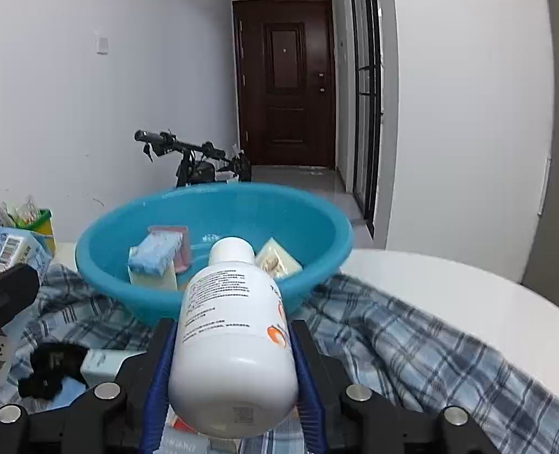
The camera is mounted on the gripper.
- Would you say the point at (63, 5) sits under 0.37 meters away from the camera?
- no
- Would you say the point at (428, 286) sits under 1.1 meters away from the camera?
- yes
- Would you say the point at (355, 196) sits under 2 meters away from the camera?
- no
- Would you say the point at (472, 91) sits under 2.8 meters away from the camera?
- yes
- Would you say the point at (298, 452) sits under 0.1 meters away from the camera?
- no
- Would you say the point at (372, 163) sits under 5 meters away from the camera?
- yes
